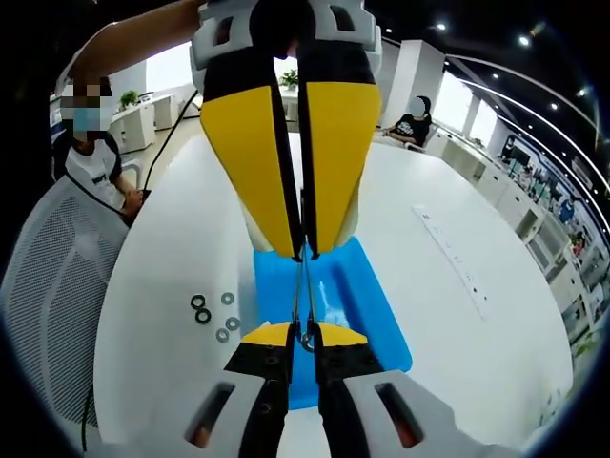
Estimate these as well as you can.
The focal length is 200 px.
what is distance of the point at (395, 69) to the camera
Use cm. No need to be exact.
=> 285
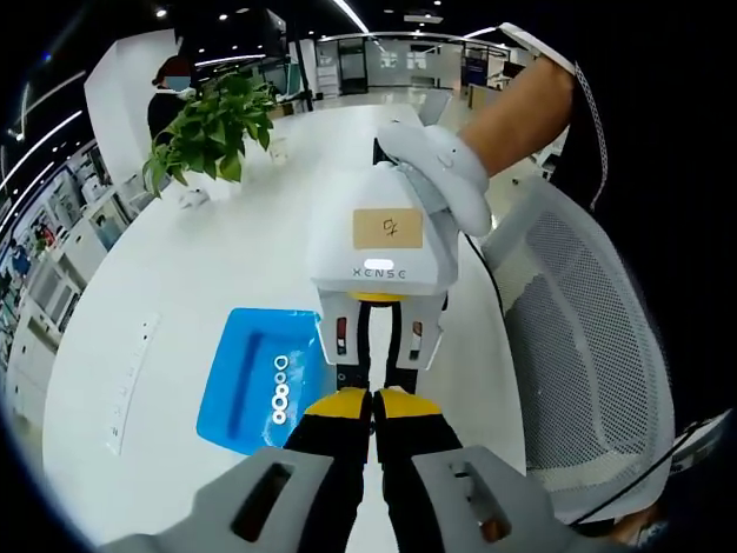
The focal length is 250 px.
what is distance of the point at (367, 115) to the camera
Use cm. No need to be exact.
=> 113
